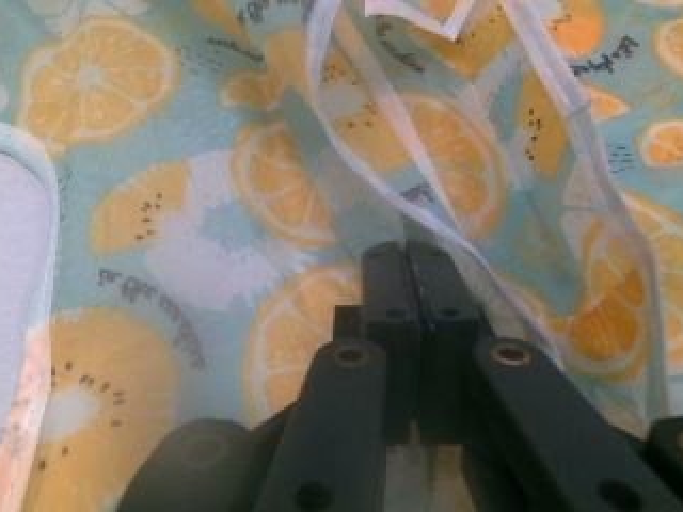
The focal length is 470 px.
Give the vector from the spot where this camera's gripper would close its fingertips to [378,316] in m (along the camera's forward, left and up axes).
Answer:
(-0.034, 0.007, -0.004)

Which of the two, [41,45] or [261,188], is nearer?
[261,188]

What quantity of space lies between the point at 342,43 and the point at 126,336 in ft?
0.35

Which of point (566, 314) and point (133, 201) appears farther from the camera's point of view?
point (133, 201)

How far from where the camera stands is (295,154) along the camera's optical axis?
0.14 meters

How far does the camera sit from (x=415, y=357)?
3.06 inches

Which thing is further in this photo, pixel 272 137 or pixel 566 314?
pixel 272 137

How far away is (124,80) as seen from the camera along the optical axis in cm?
15.2

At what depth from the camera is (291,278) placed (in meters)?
0.12

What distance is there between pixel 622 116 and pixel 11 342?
19.0 centimetres

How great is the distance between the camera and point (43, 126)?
0.14m

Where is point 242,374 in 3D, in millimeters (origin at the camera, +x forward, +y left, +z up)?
(114, 24, -29)

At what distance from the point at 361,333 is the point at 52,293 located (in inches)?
3.40

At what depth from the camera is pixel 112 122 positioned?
0.14 meters

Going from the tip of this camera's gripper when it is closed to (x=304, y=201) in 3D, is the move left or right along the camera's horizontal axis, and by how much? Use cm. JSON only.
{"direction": "left", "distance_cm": 2.3}

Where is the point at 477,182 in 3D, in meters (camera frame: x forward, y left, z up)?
(0.126, -0.037, 0.020)

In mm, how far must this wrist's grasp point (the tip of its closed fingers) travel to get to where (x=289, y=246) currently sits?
28

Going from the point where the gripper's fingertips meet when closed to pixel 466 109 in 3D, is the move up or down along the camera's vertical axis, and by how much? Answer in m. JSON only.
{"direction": "up", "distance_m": 0.052}

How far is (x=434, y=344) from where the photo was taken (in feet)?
0.25

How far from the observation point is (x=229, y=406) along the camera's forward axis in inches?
4.35

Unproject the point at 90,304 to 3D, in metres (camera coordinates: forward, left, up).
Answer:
(0.117, 0.062, -0.012)

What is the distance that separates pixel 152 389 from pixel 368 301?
0.198 ft

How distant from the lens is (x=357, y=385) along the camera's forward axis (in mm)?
64

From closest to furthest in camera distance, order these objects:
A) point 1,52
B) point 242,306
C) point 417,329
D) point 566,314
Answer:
point 417,329 → point 566,314 → point 242,306 → point 1,52

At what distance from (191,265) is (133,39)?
92 millimetres

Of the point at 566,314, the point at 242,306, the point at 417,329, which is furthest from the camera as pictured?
the point at 242,306
